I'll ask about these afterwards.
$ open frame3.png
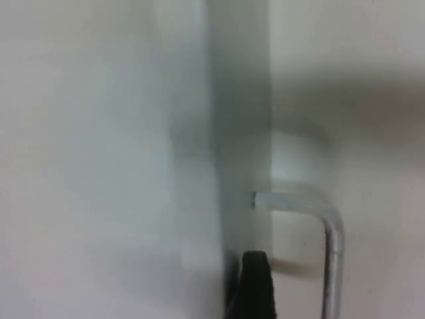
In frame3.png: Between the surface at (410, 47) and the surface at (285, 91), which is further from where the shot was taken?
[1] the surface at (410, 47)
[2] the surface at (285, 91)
2
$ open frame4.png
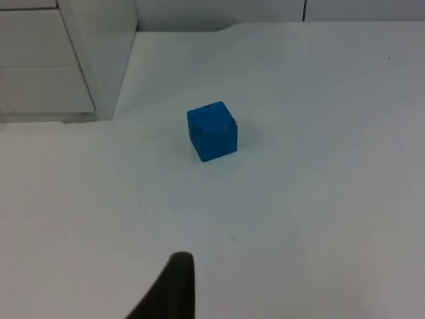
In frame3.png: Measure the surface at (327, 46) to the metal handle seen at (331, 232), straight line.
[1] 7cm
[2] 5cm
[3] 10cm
1
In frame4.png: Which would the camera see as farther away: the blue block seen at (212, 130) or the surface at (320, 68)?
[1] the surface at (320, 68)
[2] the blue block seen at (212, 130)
1
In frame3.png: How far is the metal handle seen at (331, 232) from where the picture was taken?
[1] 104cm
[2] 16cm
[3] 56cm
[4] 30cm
2
